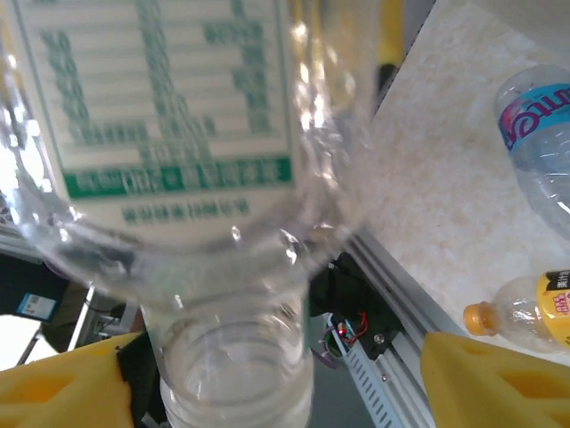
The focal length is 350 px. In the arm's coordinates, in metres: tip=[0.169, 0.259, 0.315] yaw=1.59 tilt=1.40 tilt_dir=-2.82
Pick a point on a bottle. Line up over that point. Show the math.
Bottle: pixel (527, 312)
Going straight down, the gripper lands at: (287, 350)
Gap right in the picture ≈ -0.043 m, after correcting for the viewing angle (in raw pixels, the point is right of the landing spot)
Gap up in the picture ≈ 0.098 m
Picture right, in the arm's axes = (cos(yaw), sin(yaw)) = (cos(1.59), sin(1.59)) = (-0.019, 1.000)
Picture up, in the arm's axes = (-sin(yaw), cos(yaw)) = (-1.000, -0.019)
Move = gap right · picture right + gap up · picture up = -0.043 · (-0.019, 1.000) + 0.098 · (-1.000, -0.019) = (-0.097, -0.045) m
New position = tip + move = (0.169, 0.259) + (-0.097, -0.045) = (0.072, 0.214) m
Distance to move = √((-0.097)² + (-0.045)²) = 0.107 m
Lined up to begin with (within 0.02 m)? 0.107 ≥ 0.02, so no
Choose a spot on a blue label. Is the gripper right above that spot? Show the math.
Blue label: pixel (541, 109)
Going straight down, the gripper lands at: (287, 350)
Gap right in the picture ≈ 0.059 m
Gap up in the picture ≈ 0.243 m
Picture right, in the arm's axes = (cos(yaw), sin(yaw)) = (cos(1.59), sin(1.59)) = (-0.019, 1.000)
Picture up, in the arm's axes = (-sin(yaw), cos(yaw)) = (-1.000, -0.019)
Move = gap right · picture right + gap up · picture up = 0.059 · (-0.019, 1.000) + 0.243 · (-1.000, -0.019) = (-0.244, 0.054) m
New position = tip + move = (0.169, 0.259) + (-0.244, 0.054) = (-0.075, 0.313) m
Distance to move = √((-0.244)² + 0.054²) = 0.250 m
Lined up (within 0.02 m)? 0.250 ≥ 0.02, so no
